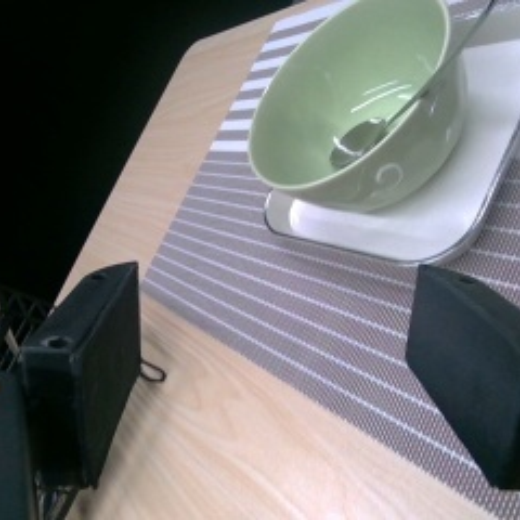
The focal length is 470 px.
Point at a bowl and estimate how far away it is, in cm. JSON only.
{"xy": [369, 57], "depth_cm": 27.7}
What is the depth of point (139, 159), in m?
0.594
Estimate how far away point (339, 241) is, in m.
0.285
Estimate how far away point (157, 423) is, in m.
0.347
